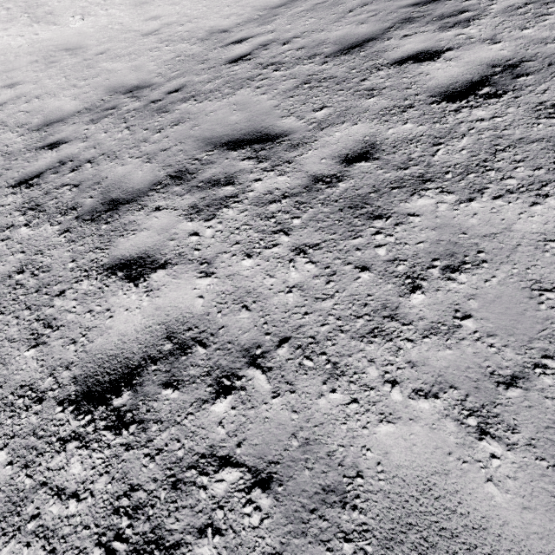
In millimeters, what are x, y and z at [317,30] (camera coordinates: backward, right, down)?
(-4875, 708, -4334)

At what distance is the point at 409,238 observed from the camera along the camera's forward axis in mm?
1946

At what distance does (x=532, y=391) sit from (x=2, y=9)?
641 inches

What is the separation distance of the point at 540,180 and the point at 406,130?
1206mm

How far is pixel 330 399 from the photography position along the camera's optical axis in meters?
1.47

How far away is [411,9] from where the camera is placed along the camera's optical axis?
14.2 ft

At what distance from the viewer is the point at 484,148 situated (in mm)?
2266

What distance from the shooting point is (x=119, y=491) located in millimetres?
1489

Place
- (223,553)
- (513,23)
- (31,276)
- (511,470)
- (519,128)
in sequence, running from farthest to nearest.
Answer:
(513,23)
(31,276)
(519,128)
(223,553)
(511,470)

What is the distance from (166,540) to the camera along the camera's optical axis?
51.4 inches

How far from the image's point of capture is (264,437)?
4.76ft

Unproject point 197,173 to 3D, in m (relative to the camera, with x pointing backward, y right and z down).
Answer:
(-3.14, -0.91, -1.18)

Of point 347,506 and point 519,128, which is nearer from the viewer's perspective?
point 347,506

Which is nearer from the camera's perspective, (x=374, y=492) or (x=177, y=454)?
(x=374, y=492)

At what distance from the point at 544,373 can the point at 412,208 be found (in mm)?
1279

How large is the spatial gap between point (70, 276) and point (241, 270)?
175cm

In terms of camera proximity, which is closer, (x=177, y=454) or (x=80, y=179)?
(x=177, y=454)

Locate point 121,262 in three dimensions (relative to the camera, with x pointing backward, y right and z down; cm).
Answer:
(-258, -145, -14)

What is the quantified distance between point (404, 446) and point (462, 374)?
458mm

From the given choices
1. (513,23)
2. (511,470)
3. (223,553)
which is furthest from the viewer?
(513,23)

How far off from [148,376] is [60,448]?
643 millimetres

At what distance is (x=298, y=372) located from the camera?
160cm

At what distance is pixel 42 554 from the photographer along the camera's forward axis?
4.63 ft
